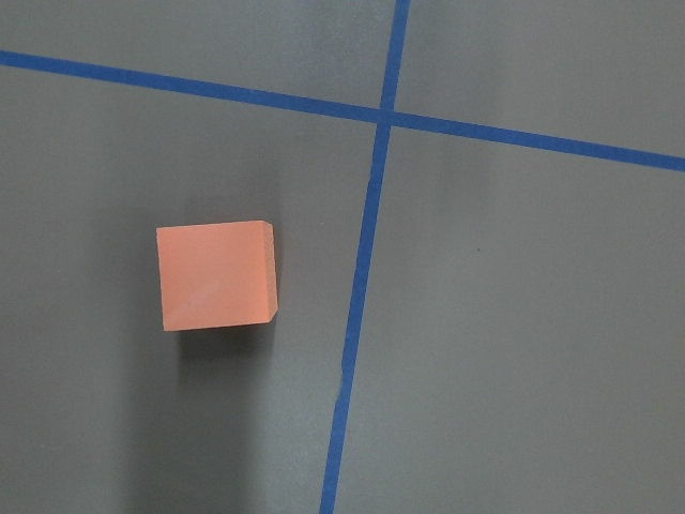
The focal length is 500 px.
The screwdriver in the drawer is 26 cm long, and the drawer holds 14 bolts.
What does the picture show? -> An orange cube sits on a plain grey surface marked with two crossing blue lines.
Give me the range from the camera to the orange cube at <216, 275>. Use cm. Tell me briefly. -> I'd estimate 29.2 centimetres.
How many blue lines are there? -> Two
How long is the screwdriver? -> 26 cm
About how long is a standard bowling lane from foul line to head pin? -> It is about 18.3 metres, or 60 feet, long.
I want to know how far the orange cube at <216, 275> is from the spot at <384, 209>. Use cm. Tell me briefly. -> My estimate is 13.1 centimetres.
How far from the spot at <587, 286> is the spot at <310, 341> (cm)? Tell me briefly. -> About 20.7 centimetres apart.
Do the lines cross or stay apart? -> They cross
